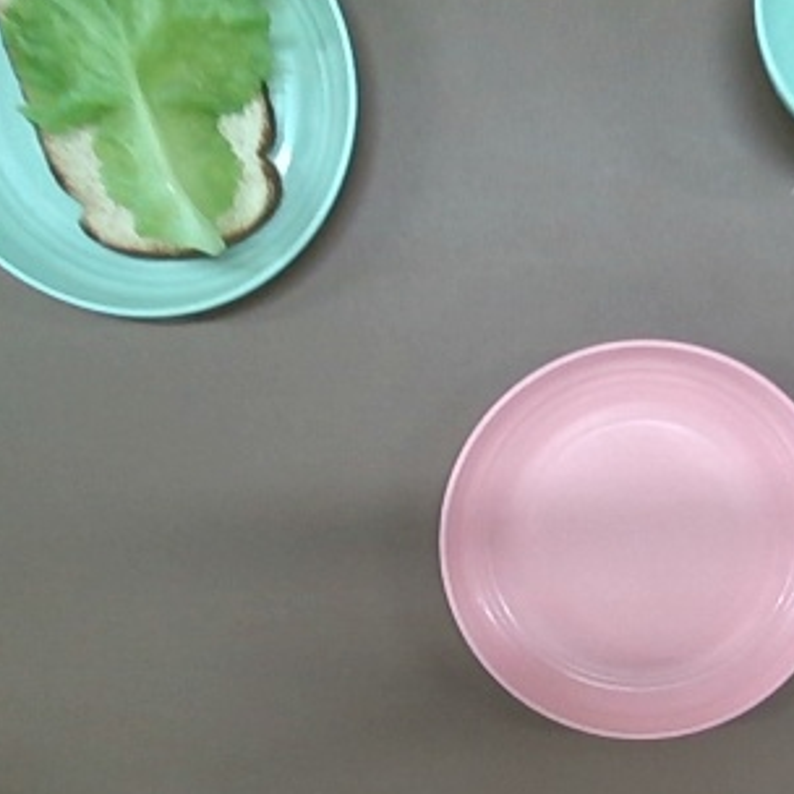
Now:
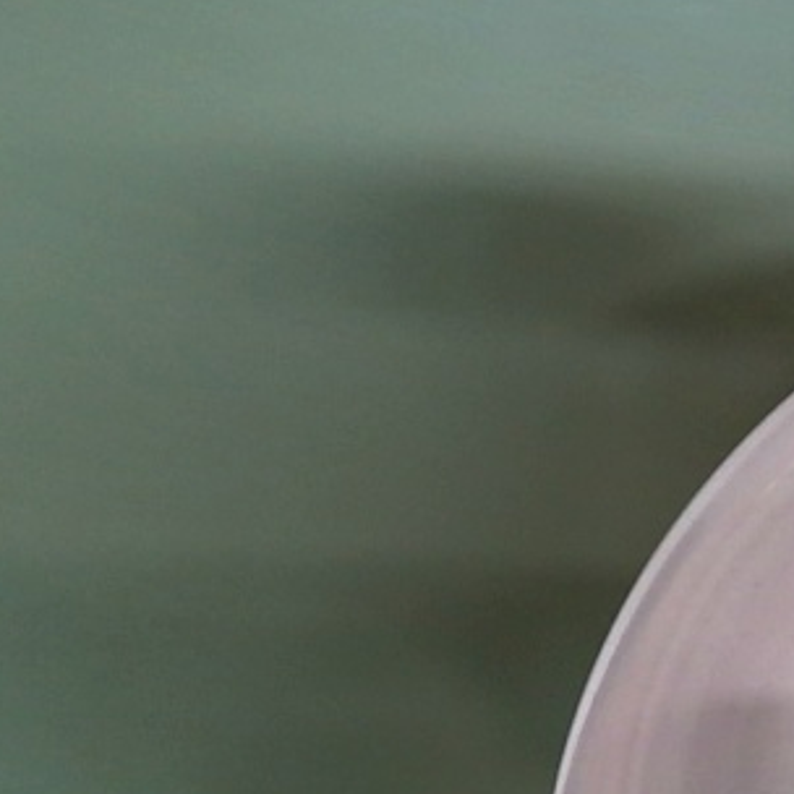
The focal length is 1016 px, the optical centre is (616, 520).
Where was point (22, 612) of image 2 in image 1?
[436, 604]
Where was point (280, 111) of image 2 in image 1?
[582, 320]
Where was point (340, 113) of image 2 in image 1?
[611, 318]
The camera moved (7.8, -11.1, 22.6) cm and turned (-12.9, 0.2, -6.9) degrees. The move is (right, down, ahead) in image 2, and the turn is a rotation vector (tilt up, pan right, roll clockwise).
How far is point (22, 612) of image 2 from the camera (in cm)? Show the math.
Same point in image 1: (436, 604)
Lens distortion: small
Without the rotation = (436, 604) rotated by (12.9, -0.2, 6.9) degrees = (436, 352)
Shift in x = 436 - 22 = 414 px
Pixels from centre = 436 - 616 = -180 px
Depth = (focal length * move right - pixels from centre * move ahead) / shift = (1016 * 7.8 - (-180) * 22.6) / 414 = (7924.8 - (-4068)) / 414 = 11992.8 / 414 = 29.0 cm
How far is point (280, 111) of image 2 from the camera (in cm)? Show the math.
Same point in image 1: (582, 320)
Lens distortion: small
Without the rotation = (582, 320) rotated by (12.9, -0.2, 6.9) degrees = (616, 64)
Shift in x = 616 - 280 = 336 px
Pixels from centre = 616 - 616 = 0 px
Depth = (focal length * move right - pixels from centre * move ahead) / shift = (1016 * 7.8 - 0 * 22.6) / 336 = (7924.8 - 0) / 336 = 7924.8 / 336 = 23.6 cm
